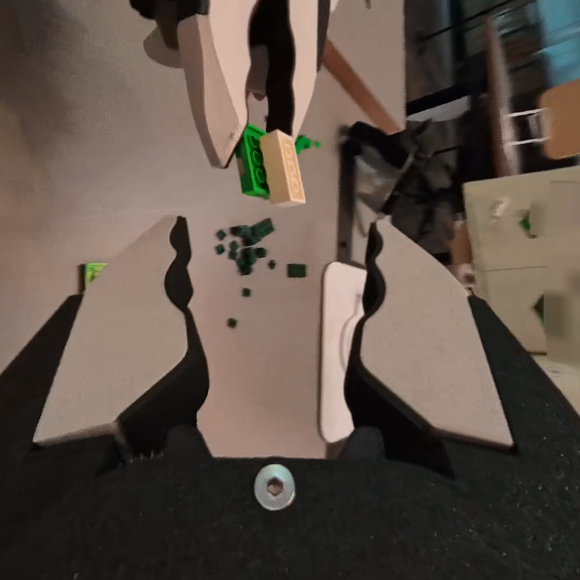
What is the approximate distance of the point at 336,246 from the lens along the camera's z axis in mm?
490

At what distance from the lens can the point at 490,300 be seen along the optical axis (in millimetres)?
373

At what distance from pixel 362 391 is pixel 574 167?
430 millimetres

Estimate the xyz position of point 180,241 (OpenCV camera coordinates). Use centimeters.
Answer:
(-3.8, -1.8, 11.8)

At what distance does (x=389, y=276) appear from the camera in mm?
97

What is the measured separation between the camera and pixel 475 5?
12.749ft

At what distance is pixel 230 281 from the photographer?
0.34 metres

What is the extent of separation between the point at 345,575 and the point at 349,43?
0.59 meters

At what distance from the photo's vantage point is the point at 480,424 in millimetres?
66

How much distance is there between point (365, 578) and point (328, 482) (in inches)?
0.42

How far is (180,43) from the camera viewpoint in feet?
0.40

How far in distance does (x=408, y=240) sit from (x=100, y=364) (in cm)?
9.1

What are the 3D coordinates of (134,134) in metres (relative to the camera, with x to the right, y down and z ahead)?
(-0.121, -0.122, 0.254)

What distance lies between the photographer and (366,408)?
0.08 meters

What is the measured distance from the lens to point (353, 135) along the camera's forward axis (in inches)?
19.55

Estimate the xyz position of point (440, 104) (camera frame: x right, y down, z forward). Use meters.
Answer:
(0.955, -1.189, 2.112)

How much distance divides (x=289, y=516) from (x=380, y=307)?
50mm
